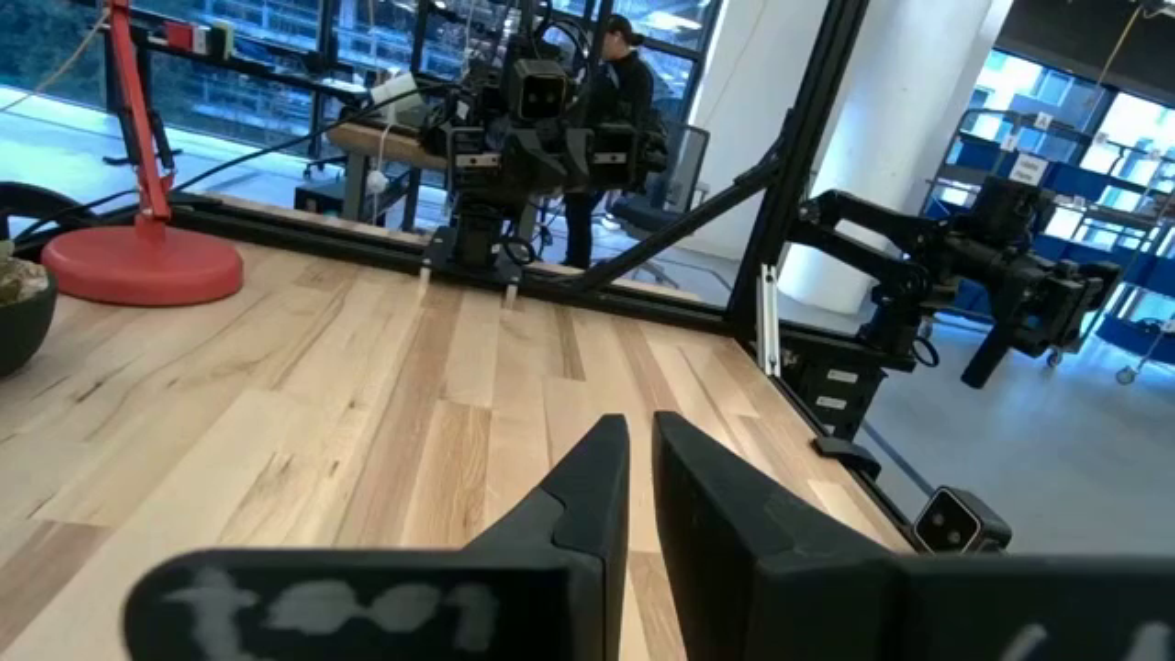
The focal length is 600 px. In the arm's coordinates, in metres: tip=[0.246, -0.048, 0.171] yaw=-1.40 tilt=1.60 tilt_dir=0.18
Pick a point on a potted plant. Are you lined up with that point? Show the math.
Potted plant: pixel (33, 311)
Going straight down, the gripper lands: below the picture
Offset right in the picture: about -0.333 m
Offset up in the picture: about 0.250 m
Picture right, in the arm's axes = (cos(yaw), sin(yaw)) = (cos(-1.40), sin(-1.40)) = (0.170, -0.985)
Picture up, in the arm's axes = (-sin(yaw), cos(yaw)) = (0.985, 0.170)
Move = offset right * picture right + offset up * picture up = -0.333 * (0.170, -0.985) + 0.250 * (0.985, 0.170) = (0.190, 0.371) m
Target = tip + move = (0.246, -0.048) + (0.190, 0.371) = (0.436, 0.323) m
Distance to move = sqrt(0.190^2 + 0.371^2) = 0.417 m
Lined up (within 0.02 m)? 0.417 >= 0.02, so no
